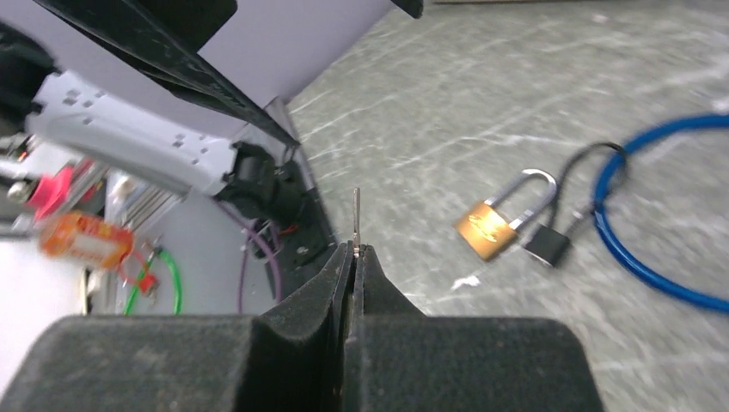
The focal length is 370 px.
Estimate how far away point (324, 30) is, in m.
0.703
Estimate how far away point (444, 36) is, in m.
0.584
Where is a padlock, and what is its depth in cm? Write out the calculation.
Pixel: (489, 233)
Endpoints: (469, 245), (548, 173)
Apparent span = sqrt((548 - 469)^2 + (245 - 173)^2) = 107 px
True span ≈ 11.7 cm
Depth = focal length * true span / apparent span = 370 * 11.7 / 107 = 40.5 cm
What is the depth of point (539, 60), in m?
0.474
